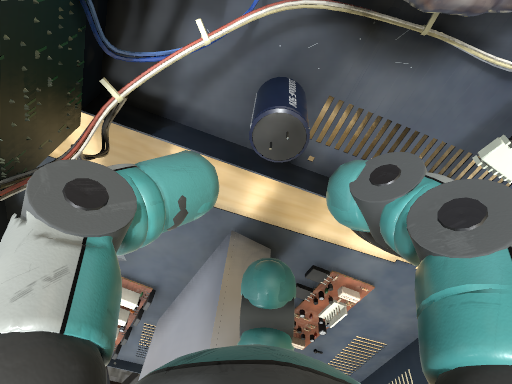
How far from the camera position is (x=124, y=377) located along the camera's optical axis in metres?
2.183

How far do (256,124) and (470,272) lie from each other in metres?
0.121

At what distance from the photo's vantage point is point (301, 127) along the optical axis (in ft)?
0.547

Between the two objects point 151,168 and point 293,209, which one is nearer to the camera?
point 151,168

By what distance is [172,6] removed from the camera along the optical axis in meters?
0.180

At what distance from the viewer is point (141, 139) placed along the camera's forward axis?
0.246 meters

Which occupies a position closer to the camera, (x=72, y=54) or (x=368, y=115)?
(x=72, y=54)

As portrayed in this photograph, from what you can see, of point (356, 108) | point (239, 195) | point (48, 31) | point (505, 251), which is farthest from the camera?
point (239, 195)

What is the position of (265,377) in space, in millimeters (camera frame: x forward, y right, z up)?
(30, 1, -16)

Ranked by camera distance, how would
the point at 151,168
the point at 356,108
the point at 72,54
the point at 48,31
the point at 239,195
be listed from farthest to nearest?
the point at 239,195 → the point at 356,108 → the point at 72,54 → the point at 48,31 → the point at 151,168

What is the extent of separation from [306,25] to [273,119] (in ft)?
0.190

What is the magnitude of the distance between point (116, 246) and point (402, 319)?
13.76 inches

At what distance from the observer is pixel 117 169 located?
0.089m

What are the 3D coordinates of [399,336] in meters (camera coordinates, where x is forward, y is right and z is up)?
(0.373, 0.156, -0.157)

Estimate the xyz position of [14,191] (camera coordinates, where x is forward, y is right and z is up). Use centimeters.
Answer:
(12.4, -8.7, 0.0)

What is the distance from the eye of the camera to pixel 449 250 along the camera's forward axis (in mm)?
69

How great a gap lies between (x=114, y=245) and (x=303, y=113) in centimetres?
11.8

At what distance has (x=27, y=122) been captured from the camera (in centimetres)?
12.5

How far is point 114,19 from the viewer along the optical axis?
18.6 centimetres

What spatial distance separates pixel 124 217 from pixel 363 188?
0.064 meters

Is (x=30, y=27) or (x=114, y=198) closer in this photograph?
(x=114, y=198)

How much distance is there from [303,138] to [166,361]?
222 millimetres

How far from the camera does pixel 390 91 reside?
7.83 inches
